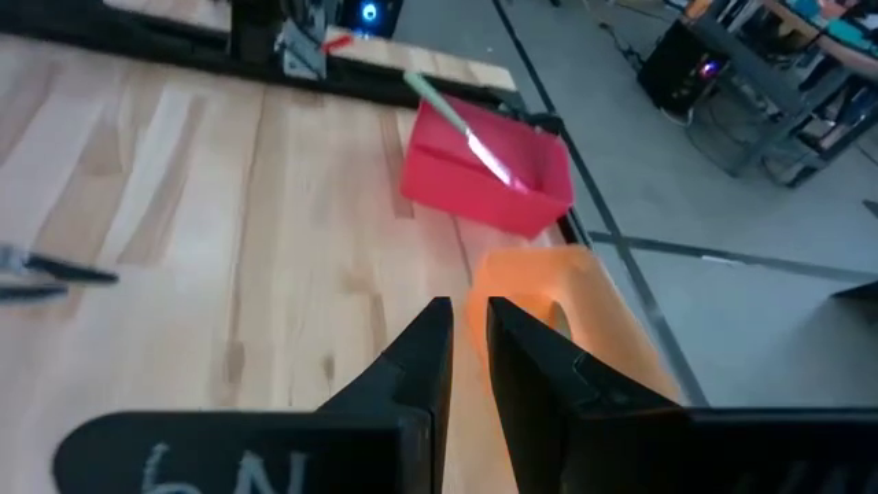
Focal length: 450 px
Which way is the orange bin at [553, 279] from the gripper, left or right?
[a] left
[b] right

[b]

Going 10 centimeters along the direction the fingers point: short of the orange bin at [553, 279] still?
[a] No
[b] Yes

[b]

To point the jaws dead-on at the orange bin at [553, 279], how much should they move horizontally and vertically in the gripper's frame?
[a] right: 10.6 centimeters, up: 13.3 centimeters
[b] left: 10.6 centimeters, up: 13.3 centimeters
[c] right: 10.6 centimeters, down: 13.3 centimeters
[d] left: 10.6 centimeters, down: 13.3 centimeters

[c]

